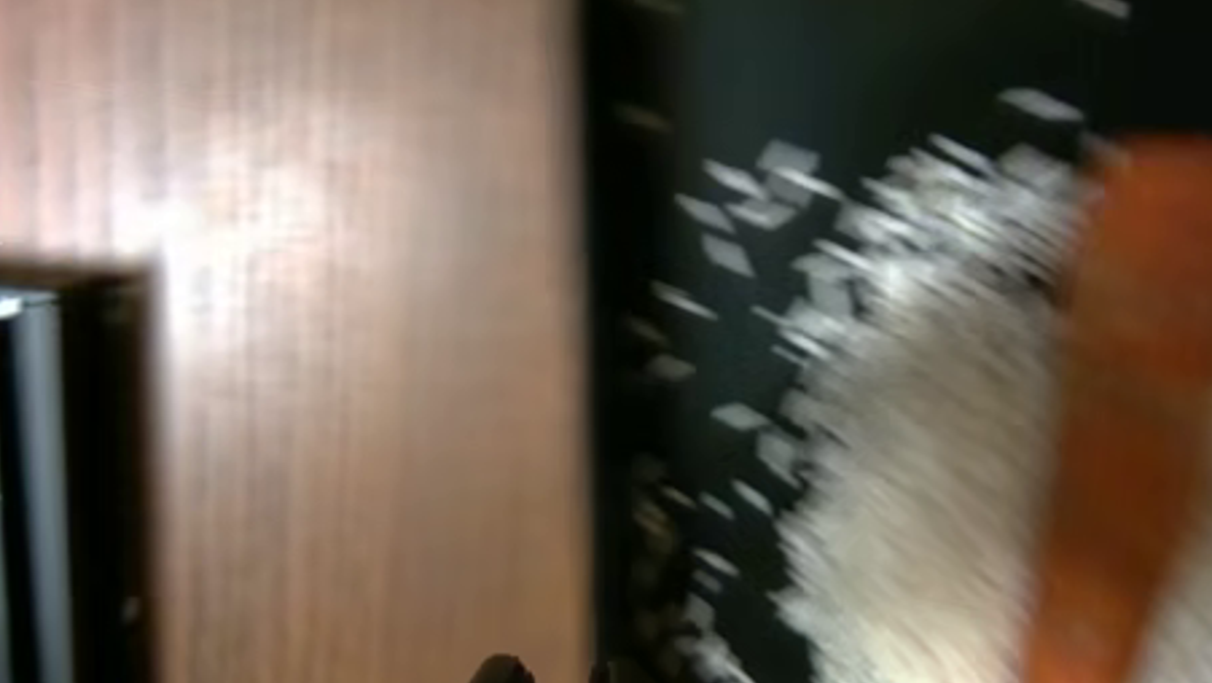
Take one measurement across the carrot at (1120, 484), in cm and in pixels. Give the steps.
Real size ≈ 2.9 cm
Endpoints: (1058, 471), (1197, 501)
Apparent size = √((1197 - 1058)² + (501 - 471)²) = 142 px
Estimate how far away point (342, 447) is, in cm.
18.0
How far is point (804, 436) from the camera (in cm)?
17.4
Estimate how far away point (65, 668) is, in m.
0.18
